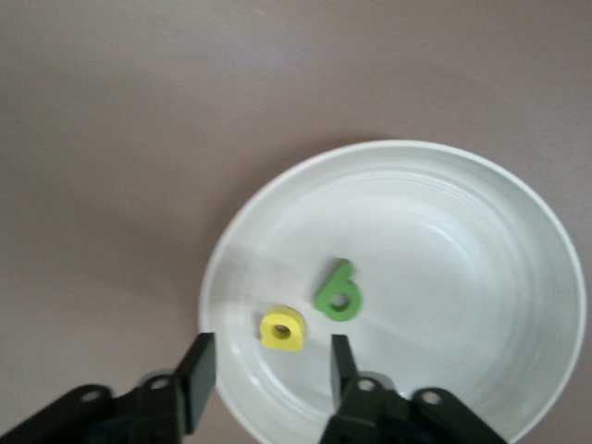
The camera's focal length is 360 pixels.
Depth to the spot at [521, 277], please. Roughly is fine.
~19cm.

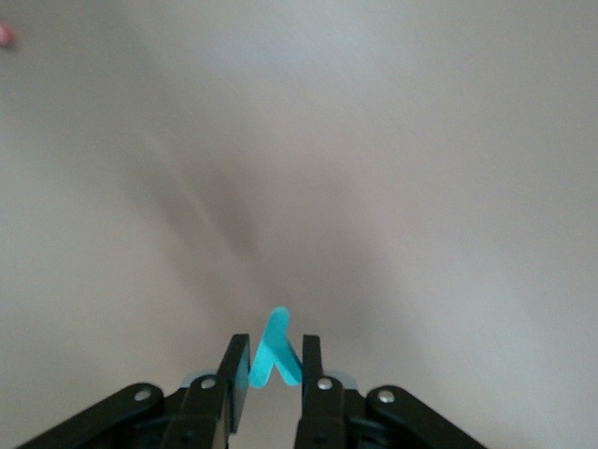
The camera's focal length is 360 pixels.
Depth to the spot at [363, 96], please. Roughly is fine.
~20cm.

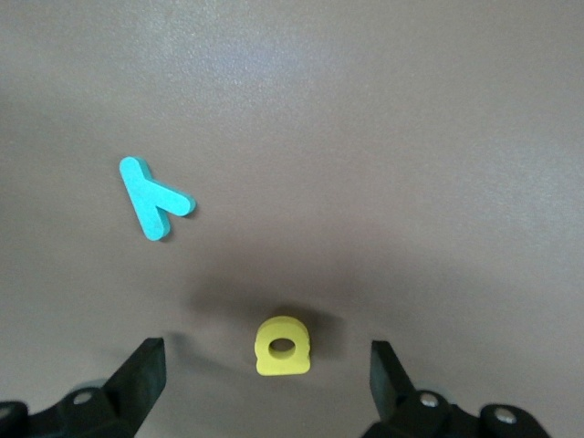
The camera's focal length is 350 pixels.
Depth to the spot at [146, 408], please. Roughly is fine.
~13cm.

